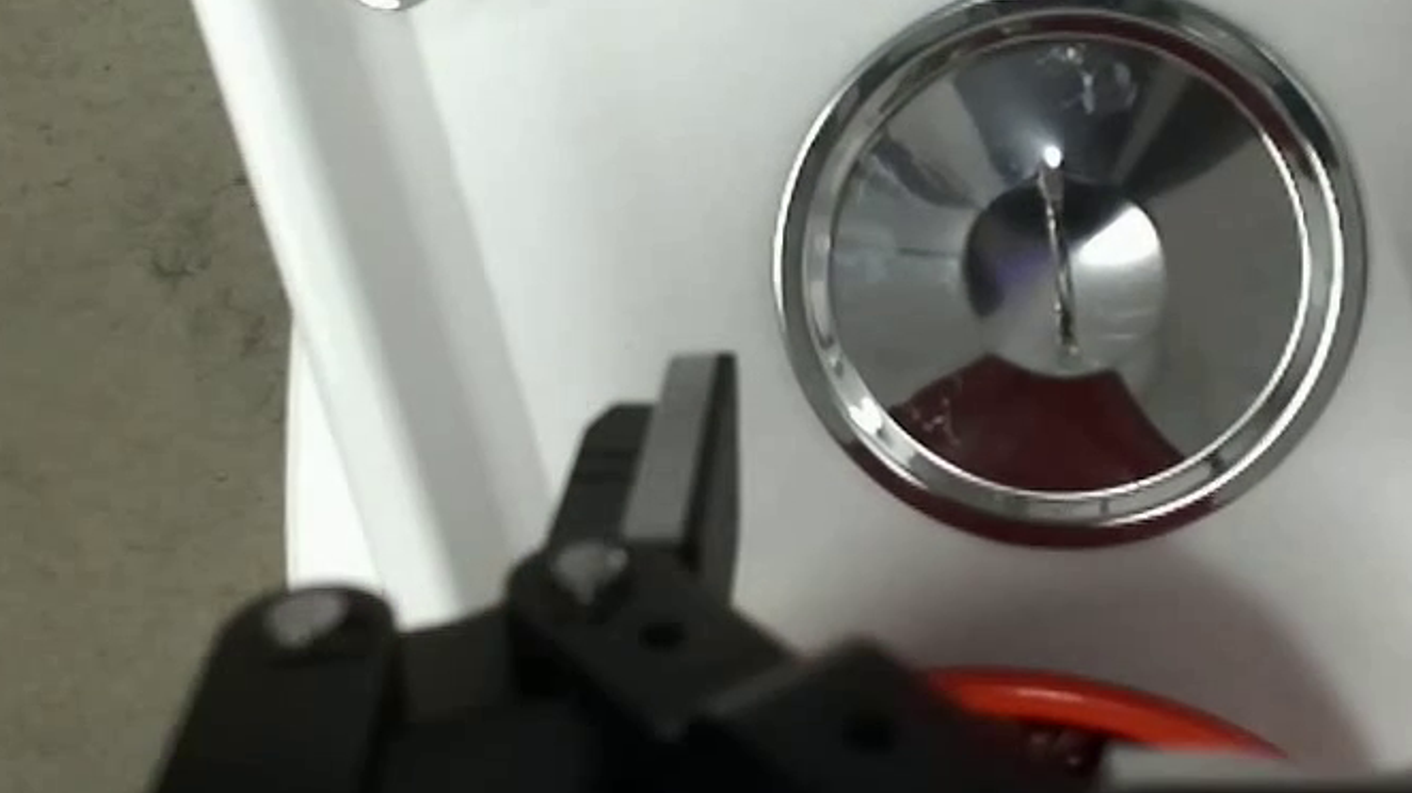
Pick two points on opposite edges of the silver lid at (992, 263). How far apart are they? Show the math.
Actual span ≈ 9.9 cm
Edge pixels: (777, 263), (1361, 263)
Span in pixels = 1361 − 777 = 584 px
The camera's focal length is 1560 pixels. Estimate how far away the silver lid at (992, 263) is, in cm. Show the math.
Distance from the camera = focal length × actual span / span in pixels = 1560 × 9.9 / 584 = 26.4 cm
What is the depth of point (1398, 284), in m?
0.27
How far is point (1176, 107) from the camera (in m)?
0.26
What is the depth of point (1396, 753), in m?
0.28
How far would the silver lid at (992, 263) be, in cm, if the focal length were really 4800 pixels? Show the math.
Distance from the camera = focal length × actual span / span in pixels = 4800 × 9.9 / 584 = 81.4 cm
